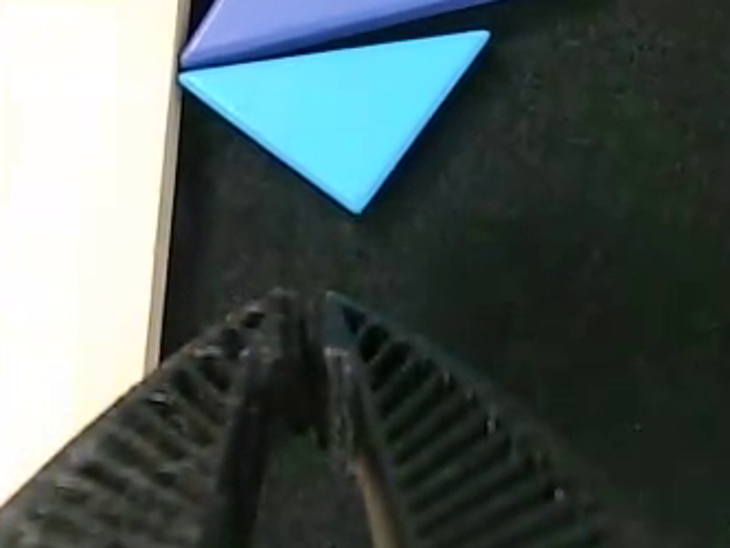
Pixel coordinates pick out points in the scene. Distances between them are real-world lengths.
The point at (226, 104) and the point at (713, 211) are 8.0 cm apart.
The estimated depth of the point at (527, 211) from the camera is 16.0 cm.
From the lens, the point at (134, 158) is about 15.5 cm away.
